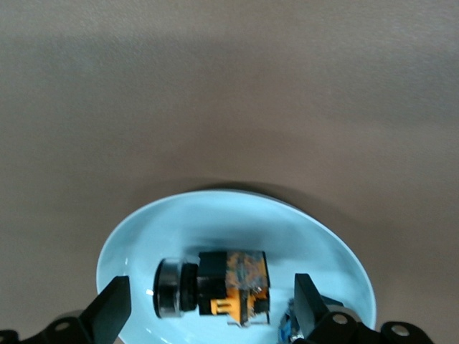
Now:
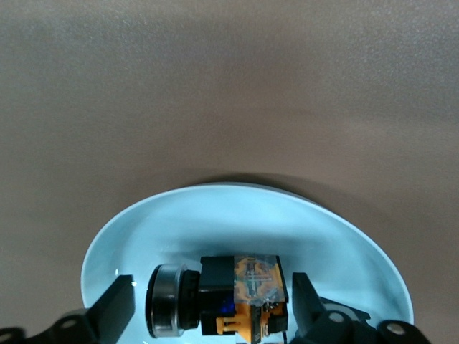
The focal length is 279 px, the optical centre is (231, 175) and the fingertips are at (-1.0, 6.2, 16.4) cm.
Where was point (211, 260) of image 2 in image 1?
[207, 255]
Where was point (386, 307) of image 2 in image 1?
[355, 298]
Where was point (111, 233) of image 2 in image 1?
[124, 231]
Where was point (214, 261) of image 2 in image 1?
[210, 256]
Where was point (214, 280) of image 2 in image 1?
[209, 270]
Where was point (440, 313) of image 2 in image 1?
[400, 304]
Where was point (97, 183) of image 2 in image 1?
[112, 189]
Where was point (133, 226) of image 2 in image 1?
[142, 225]
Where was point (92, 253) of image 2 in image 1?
[108, 247]
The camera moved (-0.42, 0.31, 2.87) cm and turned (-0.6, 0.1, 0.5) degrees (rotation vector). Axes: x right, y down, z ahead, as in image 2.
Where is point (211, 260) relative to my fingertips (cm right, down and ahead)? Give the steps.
Same point in image 1: (207, 255)
Lens distortion: small
With the camera's turn undone = (207, 255) rotated by (0.6, -0.1, -0.5) degrees = (207, 252)
Parallax in y = 252 - 260 = -8 px, too small to triangulate
Depth ≈ 15.1 cm
Right of the camera = (x - centre x) * depth / focal length = (211 - 231) * 15.1 / 279 = -1.1 cm
Down from the camera = (y - centre y) * depth / focal length = (260 - 175) * 15.1 / 279 = 4.6 cm
From the fingertips = (right, down, depth) - fingertips = (-1.1, 4.6, 15.1) - (-1.0, 6.2, 16.4) = (-0.1, -1.6, -1.3) cm
Between the fingers? maybe
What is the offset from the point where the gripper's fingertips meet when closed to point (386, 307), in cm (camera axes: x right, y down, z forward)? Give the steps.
Same point in image 1: (355, 298)
Lens distortion: small
With the camera's turn undone = (355, 298) rotated by (0.6, -0.1, -0.5) degrees = (355, 293)
Parallax in x = 355 - 386 = -31 px
Pixels from centre = 355 - 231 = 124 px
Depth = (focal length * move right - pixels from centre * move ahead) / parallax = (279 * (-0.42) - 124 * 2.87) / (-31) = (-117.18 - 355.88) / (-31) = -473.06 / (-31) = 15.3 cm
Right of the camera ≈ 8.6 cm
Down from the camera ≈ 7.4 cm
From the fingertips = (right, down, depth) - fingertips = (8.6, 7.4, 15.3) - (-1.0, 6.2, 16.4) = (9.6, 1.2, -1.1) cm
Between the fingers? no
